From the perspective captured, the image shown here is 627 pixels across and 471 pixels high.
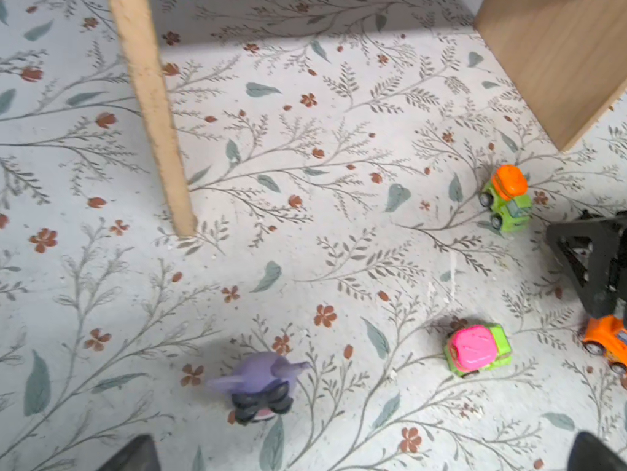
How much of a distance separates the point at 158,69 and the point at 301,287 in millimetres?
170

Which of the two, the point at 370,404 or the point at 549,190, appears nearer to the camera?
the point at 370,404

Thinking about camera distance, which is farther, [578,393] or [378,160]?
[378,160]

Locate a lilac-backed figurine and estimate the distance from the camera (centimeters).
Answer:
(261, 389), 23.0 centimeters

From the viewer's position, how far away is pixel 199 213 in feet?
1.08

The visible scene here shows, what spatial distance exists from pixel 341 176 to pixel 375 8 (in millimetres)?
241

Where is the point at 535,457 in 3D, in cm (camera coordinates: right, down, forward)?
(15.5, 14.4, 27.5)

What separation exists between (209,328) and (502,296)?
0.753ft

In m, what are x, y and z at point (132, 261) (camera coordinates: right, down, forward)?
(-0.123, 0.016, 0.307)

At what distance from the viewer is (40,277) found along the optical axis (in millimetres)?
296

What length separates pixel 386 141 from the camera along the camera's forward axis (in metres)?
0.39

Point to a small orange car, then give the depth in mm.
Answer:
[616,344], 297 mm

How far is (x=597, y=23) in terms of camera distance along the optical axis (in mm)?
342

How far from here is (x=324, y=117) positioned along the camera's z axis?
0.39 m

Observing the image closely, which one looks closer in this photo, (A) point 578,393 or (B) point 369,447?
(B) point 369,447

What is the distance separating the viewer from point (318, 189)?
35.4 cm

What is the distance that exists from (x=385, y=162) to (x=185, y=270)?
7.57 inches

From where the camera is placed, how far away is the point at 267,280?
12.28 inches

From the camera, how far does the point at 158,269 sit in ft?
1.01
